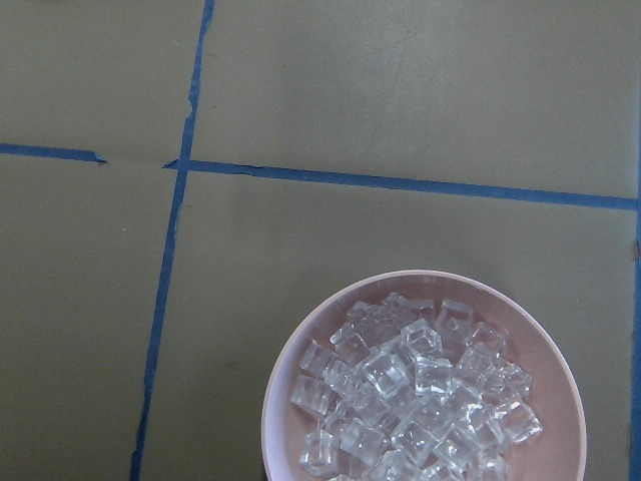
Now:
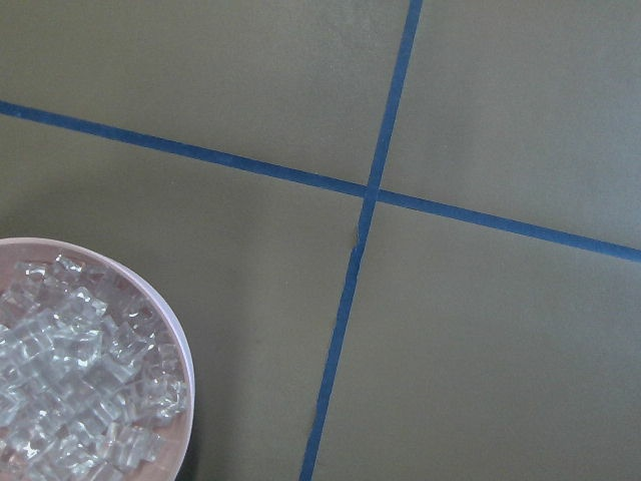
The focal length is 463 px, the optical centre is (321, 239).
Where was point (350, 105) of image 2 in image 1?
[602, 129]
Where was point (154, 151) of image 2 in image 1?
[429, 197]
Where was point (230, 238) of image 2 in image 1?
[514, 267]
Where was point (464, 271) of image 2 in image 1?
out of view
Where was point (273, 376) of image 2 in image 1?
[582, 398]
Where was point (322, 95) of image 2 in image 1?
[574, 124]
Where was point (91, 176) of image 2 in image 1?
[375, 227]
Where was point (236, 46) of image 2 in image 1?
[487, 95]
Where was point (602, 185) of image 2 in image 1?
out of view
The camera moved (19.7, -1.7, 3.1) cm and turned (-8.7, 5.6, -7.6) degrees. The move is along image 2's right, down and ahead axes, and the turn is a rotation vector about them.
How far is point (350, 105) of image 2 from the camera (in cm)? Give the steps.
Match in image 1: (602, 129)
Lens distortion: small
With the camera's turn undone = (602, 129) rotated by (8.7, -5.6, 7.6) degrees = (570, 95)
Parallax in x = 570 − 350 = 220 px
Pixels from centre = 570 − 321 = 249 px
Depth = (focal length × move right − pixels from centre × move ahead) / parallax = (463 × 19.7 − 249 × 3.1) / 220 = (9121.1 − 771.9) / 220 = 8349.2 / 220 = 38.0 cm
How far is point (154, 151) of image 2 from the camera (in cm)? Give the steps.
Match in image 1: (429, 197)
Lens distortion: small
With the camera's turn undone = (429, 197) rotated by (8.7, -5.6, 7.6) degrees = (393, 138)
Parallax in x = 393 − 154 = 239 px
Pixels from centre = 393 − 321 = 72 px
Depth = (focal length × move right − pixels from centre × move ahead) / parallax = (463 × 19.7 − 72 × 3.1) / 239 = (9121.1 − 223.2) / 239 = 8897.9 / 239 = 37.2 cm
